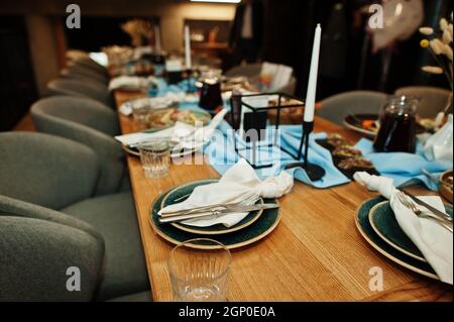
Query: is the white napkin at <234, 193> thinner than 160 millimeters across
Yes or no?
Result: yes
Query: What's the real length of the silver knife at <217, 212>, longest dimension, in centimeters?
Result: around 24.7 centimeters
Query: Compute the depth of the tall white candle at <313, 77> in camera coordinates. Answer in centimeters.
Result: around 97.7 centimeters
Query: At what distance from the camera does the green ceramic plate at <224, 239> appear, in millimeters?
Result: around 833 millimeters
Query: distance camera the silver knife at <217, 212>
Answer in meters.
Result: around 0.865 meters
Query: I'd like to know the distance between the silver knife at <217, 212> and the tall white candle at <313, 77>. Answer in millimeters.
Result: around 381 millimeters
